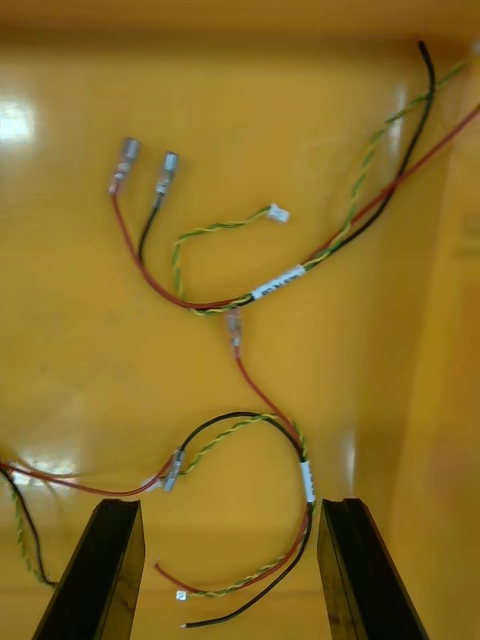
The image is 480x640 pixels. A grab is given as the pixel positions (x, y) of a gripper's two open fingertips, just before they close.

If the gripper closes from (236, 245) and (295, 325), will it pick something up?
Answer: Yes

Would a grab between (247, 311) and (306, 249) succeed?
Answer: No

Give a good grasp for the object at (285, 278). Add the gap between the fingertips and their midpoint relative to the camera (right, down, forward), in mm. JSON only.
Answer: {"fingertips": [[264, 248], [299, 305]], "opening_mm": 28, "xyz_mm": [21, -18, 165]}

